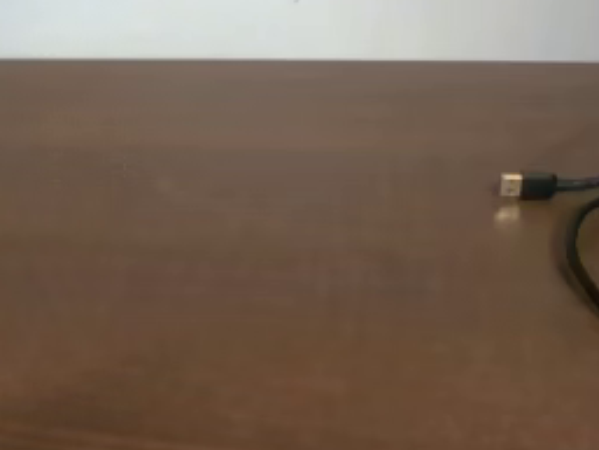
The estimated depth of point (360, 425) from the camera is 31.4 cm.
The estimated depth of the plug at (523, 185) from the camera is 44.2 cm.
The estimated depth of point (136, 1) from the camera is 60.9 cm.
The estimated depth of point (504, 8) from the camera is 58.0 cm.
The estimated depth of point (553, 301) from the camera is 37.1 cm.
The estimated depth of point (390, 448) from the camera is 30.3 cm.
